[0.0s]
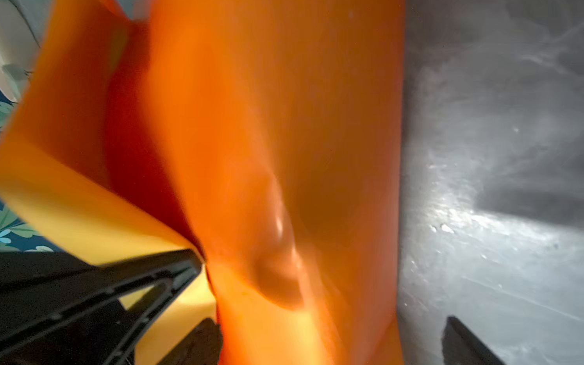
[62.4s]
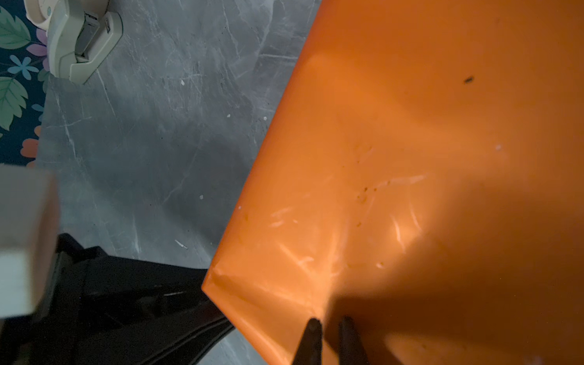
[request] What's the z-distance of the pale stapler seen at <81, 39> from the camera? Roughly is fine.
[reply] 13 inches, roughly.
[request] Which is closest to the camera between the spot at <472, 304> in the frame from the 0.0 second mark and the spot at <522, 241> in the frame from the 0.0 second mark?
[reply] Going with the spot at <522, 241> in the frame from the 0.0 second mark.
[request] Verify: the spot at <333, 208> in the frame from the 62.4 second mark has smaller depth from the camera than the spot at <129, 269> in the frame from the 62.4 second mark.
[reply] yes
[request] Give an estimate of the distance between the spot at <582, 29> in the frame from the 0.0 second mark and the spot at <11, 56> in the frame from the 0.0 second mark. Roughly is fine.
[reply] Around 22 inches, point to point.
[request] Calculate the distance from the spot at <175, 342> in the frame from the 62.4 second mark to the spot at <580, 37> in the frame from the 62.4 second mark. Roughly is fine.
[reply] About 7 inches.
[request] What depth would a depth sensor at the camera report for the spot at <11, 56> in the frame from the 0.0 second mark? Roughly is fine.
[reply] It's 15 inches away.
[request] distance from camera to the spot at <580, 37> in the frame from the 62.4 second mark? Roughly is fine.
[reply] Somewhere near 2 inches.
